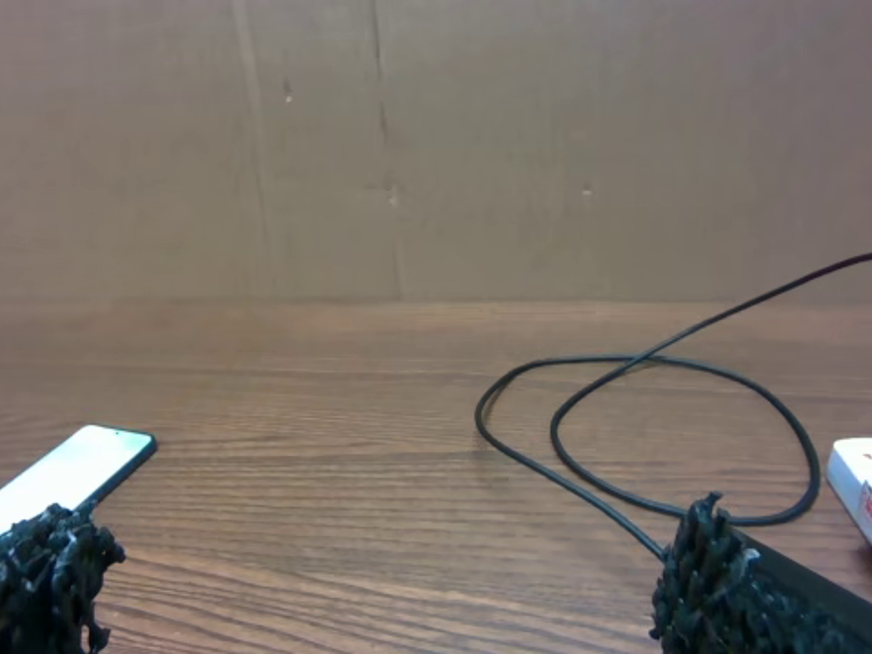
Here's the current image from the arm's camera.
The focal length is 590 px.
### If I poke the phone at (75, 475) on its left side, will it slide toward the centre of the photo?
Yes

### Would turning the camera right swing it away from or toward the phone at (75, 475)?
Away from

